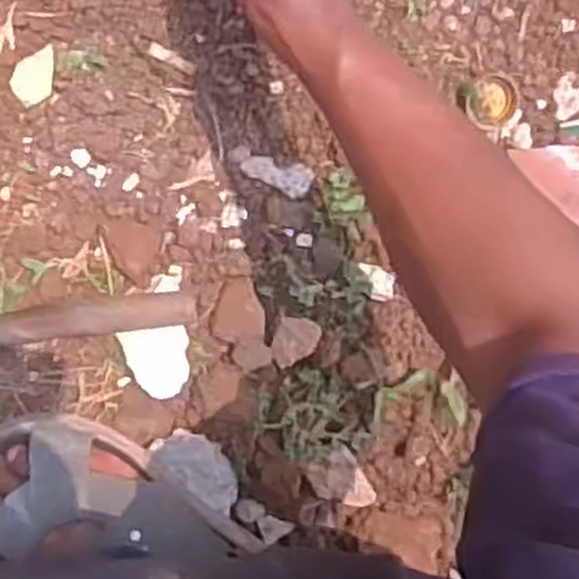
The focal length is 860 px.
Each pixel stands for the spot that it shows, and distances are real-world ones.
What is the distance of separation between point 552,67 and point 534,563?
0.478 meters

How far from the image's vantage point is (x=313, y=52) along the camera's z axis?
448mm

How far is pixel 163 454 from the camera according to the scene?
24.74 inches

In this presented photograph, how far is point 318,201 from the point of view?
0.639m

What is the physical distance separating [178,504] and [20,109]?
0.296m

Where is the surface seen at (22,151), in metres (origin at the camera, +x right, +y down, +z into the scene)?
(-0.189, -0.097, 0.586)

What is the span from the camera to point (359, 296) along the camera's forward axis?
2.120 feet

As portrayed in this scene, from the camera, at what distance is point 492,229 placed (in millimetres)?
405

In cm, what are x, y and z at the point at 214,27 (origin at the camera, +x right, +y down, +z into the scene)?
(-5.2, -18.5, 59.2)

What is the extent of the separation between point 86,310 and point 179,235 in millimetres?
86

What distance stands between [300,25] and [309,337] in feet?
0.841

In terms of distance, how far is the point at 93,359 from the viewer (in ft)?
2.037

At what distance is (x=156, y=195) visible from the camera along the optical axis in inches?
24.08

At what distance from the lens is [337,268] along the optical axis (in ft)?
2.108

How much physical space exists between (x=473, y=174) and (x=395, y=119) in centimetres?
4.8

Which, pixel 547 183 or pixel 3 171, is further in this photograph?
pixel 547 183

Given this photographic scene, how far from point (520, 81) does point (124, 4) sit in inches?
11.57

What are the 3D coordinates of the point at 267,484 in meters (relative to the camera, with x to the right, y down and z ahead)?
(-0.018, 0.137, 0.639)

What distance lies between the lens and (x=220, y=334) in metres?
0.632
